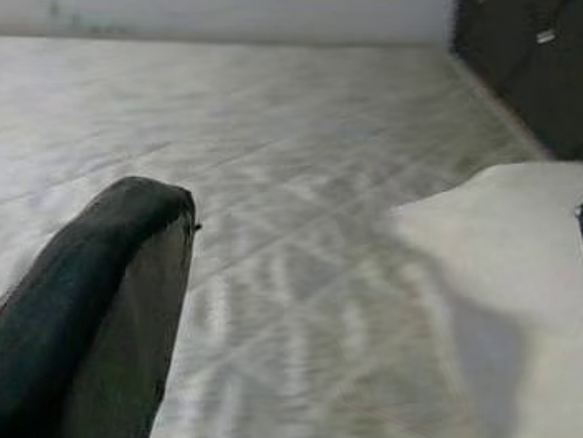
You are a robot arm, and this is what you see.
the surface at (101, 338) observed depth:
7 cm
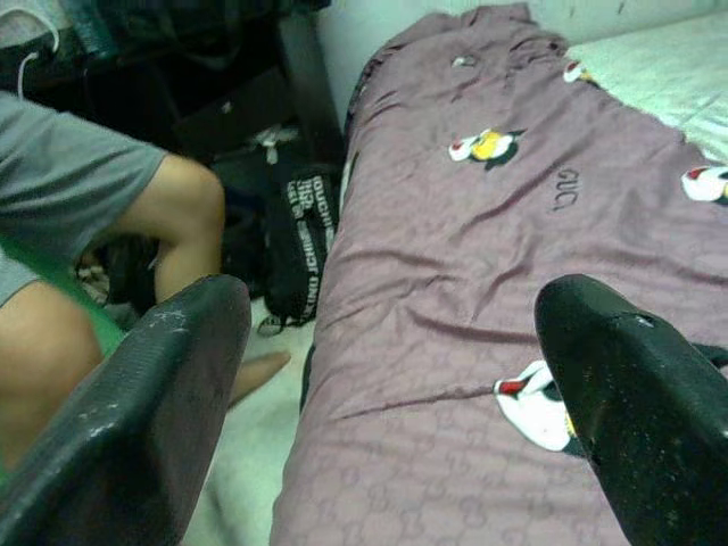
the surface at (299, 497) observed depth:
28 cm
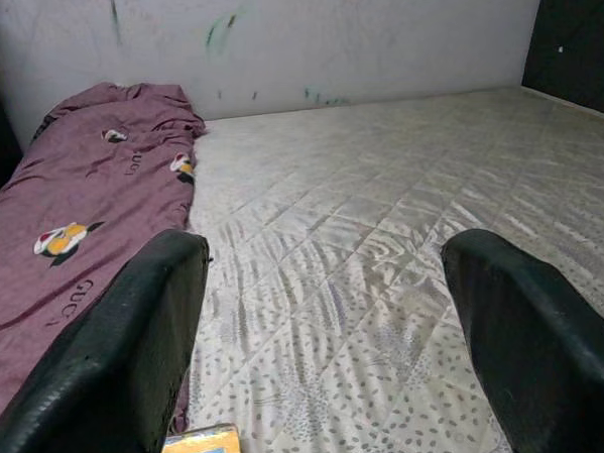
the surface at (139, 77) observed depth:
127 cm
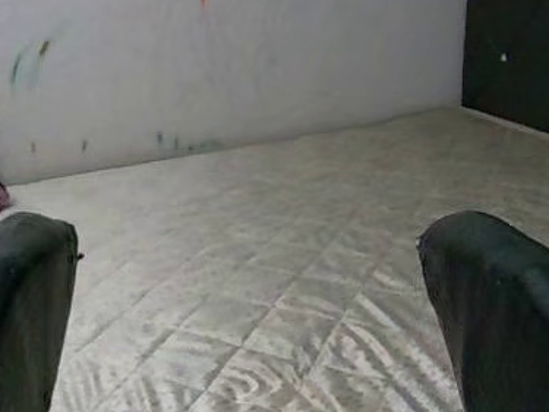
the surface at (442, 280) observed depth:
10 cm
